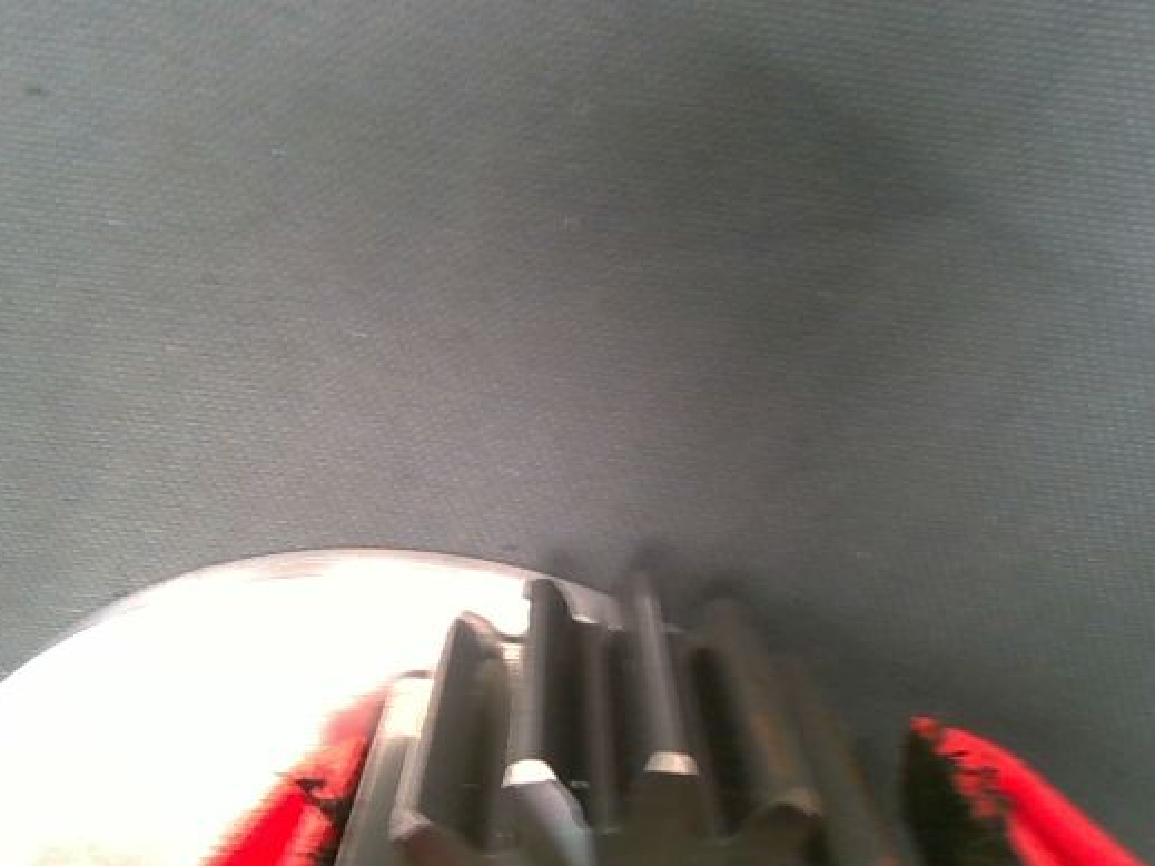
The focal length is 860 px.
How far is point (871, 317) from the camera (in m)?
0.087
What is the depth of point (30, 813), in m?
0.104
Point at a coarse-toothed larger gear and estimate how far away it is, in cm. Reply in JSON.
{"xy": [615, 858], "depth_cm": 6.9}
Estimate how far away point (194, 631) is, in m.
0.094
